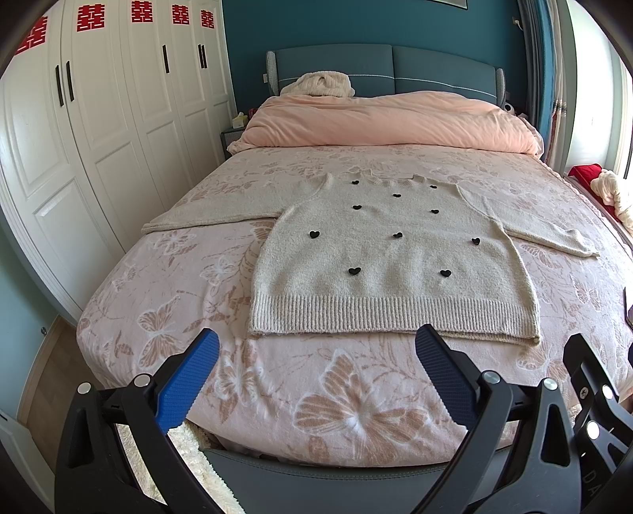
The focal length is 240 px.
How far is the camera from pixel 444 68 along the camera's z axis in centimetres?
124.1

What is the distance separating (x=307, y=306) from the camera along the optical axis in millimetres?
337

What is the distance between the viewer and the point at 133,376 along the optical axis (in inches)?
9.97

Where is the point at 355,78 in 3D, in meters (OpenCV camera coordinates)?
(0.292, -1.304, 1.405)

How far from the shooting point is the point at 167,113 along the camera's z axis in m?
1.109

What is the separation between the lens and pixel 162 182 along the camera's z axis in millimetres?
1203

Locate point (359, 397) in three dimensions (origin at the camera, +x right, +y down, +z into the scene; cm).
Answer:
(4.9, 15.9, 24.1)

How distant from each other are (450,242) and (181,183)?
1.568 meters

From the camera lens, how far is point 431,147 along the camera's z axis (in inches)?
36.53

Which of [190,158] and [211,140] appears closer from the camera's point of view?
[190,158]

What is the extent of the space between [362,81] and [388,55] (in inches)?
13.08

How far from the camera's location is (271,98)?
1.264 m

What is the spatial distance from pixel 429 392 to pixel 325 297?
19.4 cm

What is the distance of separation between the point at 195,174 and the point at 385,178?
4.631ft

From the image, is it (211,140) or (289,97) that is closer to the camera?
(289,97)

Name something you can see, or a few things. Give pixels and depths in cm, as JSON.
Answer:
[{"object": "bed", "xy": [166, 316], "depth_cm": 33.8}, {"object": "rolled pink duvet", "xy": [395, 118], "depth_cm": 90.9}]

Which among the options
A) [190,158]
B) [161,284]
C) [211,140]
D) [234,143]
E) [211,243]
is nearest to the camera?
[161,284]

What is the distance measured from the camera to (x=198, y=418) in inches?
8.92
